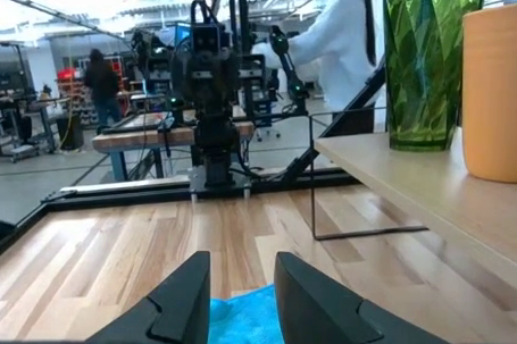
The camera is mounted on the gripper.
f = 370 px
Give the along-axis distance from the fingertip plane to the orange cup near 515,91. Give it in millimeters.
167 millimeters
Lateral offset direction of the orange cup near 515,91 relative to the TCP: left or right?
right
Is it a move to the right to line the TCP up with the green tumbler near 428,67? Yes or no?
yes
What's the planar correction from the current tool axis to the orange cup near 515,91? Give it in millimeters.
right by 196 millimeters; up by 44 millimeters
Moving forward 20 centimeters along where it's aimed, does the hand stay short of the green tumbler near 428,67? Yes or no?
yes
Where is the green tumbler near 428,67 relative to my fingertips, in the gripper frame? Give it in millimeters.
right by 200 millimeters; up by 61 millimeters; forward by 291 millimeters
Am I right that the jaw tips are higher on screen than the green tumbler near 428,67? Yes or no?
no
